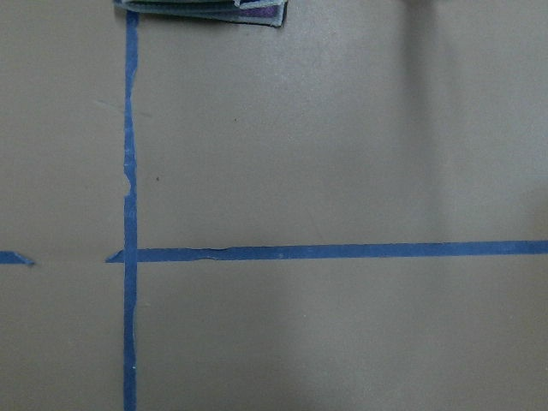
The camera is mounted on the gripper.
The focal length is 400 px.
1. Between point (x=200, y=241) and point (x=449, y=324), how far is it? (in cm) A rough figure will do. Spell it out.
nineteen centimetres
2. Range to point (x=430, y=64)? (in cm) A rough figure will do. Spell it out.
thirty centimetres
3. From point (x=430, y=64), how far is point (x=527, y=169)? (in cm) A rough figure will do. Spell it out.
eleven centimetres
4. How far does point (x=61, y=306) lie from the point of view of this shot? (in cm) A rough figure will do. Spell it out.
thirty centimetres
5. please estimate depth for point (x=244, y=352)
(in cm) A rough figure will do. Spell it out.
thirty centimetres
